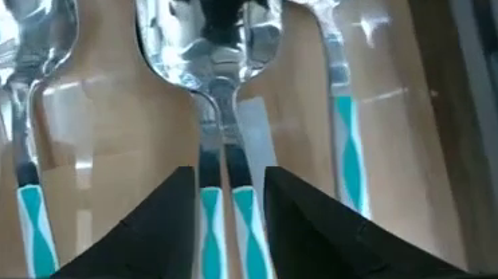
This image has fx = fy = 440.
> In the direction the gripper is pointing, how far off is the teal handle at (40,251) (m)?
Approximately 0.007 m
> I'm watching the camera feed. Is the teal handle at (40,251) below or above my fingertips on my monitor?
Below
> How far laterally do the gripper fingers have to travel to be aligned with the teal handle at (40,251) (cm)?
5.6 cm to the left
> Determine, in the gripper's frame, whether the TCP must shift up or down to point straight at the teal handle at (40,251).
Down
